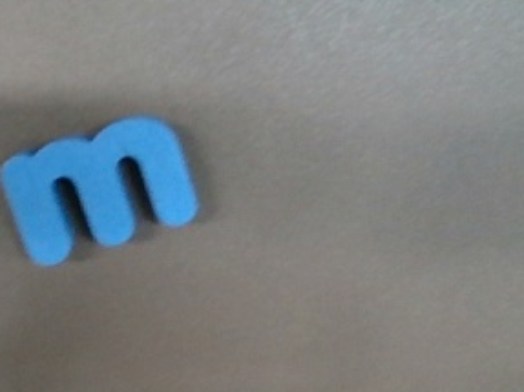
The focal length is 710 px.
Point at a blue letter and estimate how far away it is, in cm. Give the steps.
Pixel: (88, 163)
Edge pixels: (14, 215), (184, 162)
Size in pixels = sqrt((184 - 14)**2 + (215 - 162)**2) = 178 px
Physical size ~ 3.7 cm
Distance = focal length * physical size / size in pixels = 710 * 3.7 / 178 = 14.8 cm
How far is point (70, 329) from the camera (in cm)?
15.8
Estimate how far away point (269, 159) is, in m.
0.15
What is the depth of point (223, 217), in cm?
15.3
